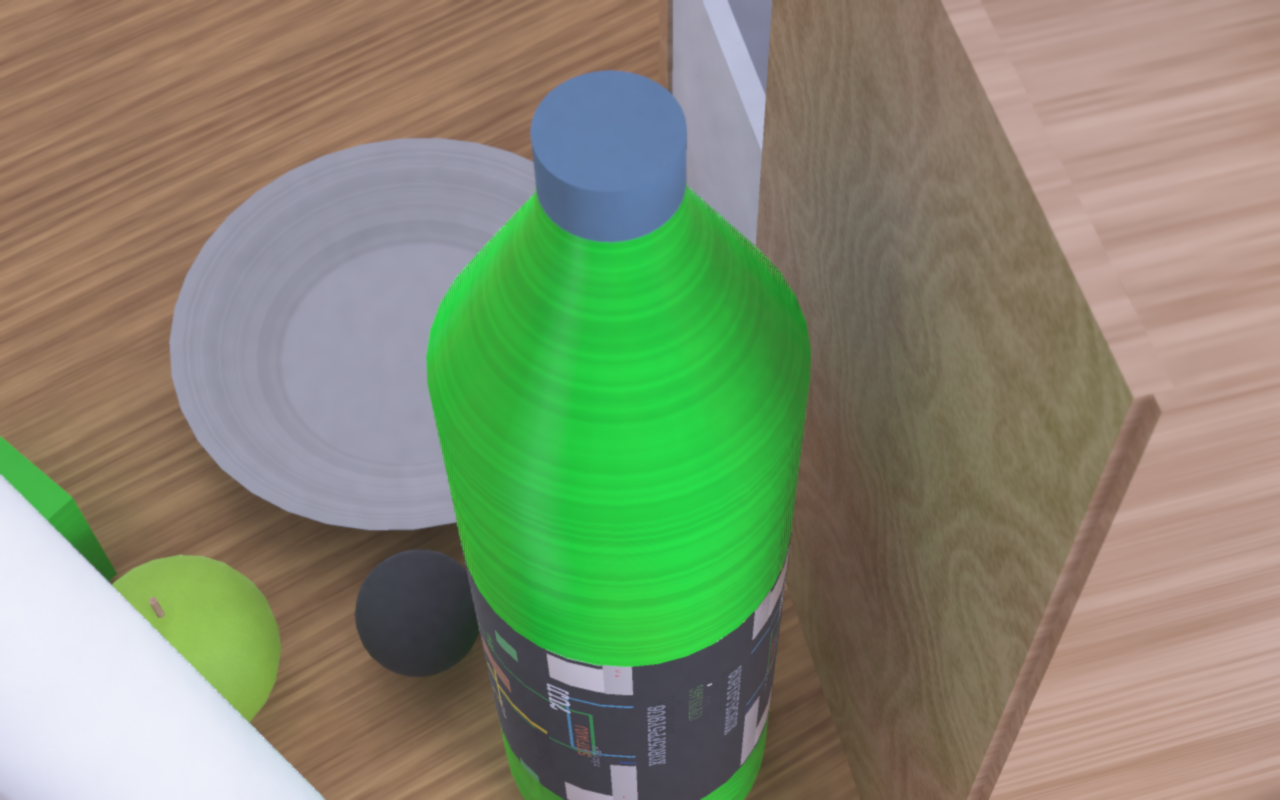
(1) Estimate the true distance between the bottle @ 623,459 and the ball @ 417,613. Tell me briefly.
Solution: Straight line: 22.7 centimeters.
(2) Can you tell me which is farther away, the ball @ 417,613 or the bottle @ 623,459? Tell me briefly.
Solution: The ball, I'd say.
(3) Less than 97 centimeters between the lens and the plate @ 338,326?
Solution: Yep.
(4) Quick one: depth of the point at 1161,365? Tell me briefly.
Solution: Roughly 30.0 centimeters.
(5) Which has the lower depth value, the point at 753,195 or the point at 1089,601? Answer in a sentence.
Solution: The point at 1089,601 is the nearer one.
